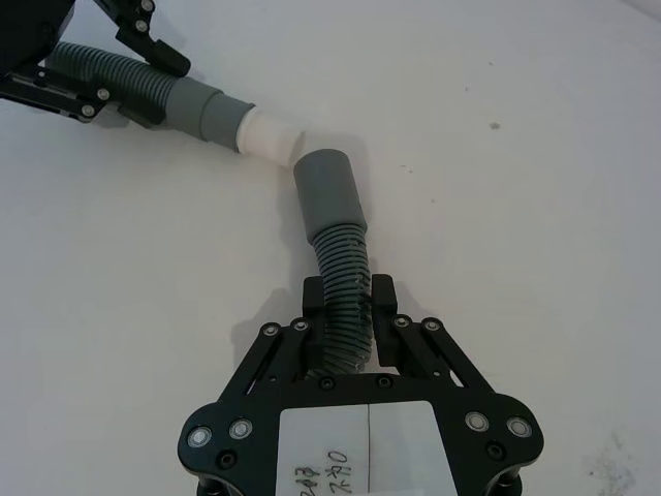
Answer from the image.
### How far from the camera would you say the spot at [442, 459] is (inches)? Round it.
4

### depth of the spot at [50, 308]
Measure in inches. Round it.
8

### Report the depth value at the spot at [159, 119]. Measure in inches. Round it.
8

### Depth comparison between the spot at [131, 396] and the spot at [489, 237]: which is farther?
spot at [489, 237]

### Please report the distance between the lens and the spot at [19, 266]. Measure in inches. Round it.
8

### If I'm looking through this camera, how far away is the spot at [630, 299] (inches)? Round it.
8

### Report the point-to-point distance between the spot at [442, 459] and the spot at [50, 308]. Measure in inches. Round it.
7

